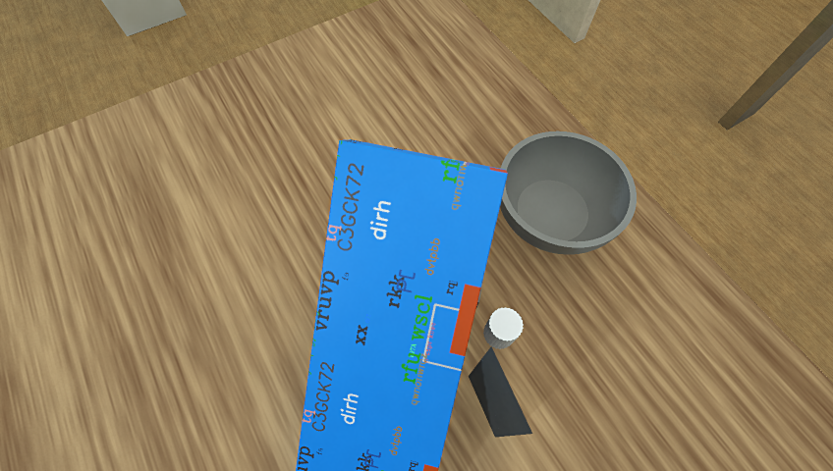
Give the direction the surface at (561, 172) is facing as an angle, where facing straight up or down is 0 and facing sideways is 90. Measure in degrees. 47 degrees
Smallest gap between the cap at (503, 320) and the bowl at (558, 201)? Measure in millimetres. 52 mm
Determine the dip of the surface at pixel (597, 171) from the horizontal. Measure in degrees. 69 degrees
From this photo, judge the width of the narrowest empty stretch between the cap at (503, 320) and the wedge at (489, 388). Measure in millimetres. 12 mm
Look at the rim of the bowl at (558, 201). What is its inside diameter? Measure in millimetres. 91 mm
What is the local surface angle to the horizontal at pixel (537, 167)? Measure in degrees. 53 degrees
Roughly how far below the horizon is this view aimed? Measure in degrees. 64 degrees
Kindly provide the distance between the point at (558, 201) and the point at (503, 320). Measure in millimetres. 123 mm
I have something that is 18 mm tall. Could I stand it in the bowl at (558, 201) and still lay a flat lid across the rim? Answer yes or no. yes
